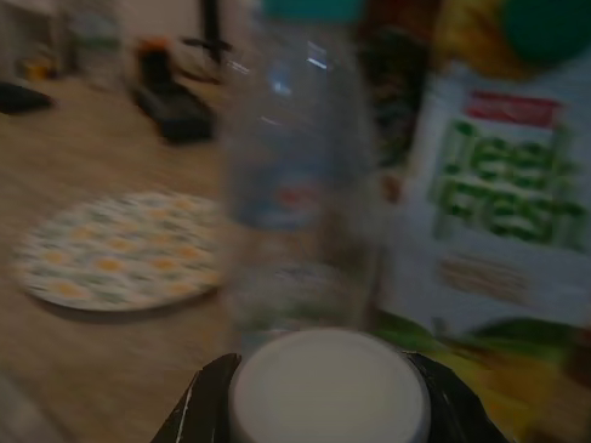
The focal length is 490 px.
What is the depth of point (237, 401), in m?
0.081
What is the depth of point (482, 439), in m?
0.074
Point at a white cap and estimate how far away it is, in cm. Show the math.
Location: (330, 407)
Opposite edges: (232, 427), (428, 427)
Apparent size = 428 - 232 = 196 px
True size ~ 3.1 cm
Distance from the camera = focal length * true size / apparent size = 490 * 3.1 / 196 = 7.8 cm
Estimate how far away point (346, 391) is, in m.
0.082
